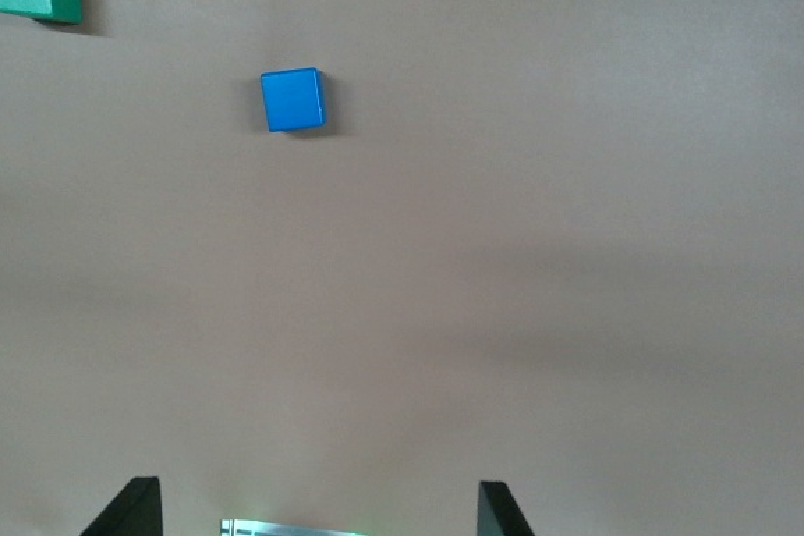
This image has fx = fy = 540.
| width of the blue cube at (291,92) in scene | 2.0 inches |
